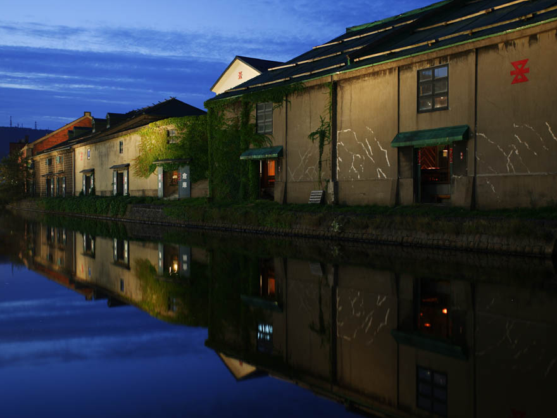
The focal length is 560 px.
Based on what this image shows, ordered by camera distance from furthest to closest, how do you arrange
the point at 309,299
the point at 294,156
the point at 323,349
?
the point at 294,156
the point at 309,299
the point at 323,349

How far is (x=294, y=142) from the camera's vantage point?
25789 mm

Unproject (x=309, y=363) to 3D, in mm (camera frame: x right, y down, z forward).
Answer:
(304, 1529, 5590)

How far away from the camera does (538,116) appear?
1654cm

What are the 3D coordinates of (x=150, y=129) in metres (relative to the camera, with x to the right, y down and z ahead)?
(-8.97, -5.59, 39.44)

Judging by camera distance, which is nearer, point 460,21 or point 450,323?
point 450,323

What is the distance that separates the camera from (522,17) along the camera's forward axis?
17.2 meters

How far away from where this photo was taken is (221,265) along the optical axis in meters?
12.8

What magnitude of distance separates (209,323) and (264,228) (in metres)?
15.4

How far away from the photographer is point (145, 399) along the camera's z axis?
4.46 metres

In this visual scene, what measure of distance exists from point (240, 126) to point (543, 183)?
1620cm

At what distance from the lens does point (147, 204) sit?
33.3 meters

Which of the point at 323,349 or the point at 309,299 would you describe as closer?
the point at 323,349

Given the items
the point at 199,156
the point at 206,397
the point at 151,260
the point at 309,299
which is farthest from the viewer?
the point at 199,156

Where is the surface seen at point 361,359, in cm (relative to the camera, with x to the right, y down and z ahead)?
(82, 149, 558)

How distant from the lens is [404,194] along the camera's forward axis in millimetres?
20703

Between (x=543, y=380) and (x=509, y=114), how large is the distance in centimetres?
1412

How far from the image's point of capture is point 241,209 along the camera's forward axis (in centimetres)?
2421

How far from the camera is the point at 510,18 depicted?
18.4 metres

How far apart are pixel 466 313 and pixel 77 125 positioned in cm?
7459

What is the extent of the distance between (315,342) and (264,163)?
2651 centimetres

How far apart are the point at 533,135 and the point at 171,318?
1327 cm

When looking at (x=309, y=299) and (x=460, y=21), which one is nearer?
(x=309, y=299)
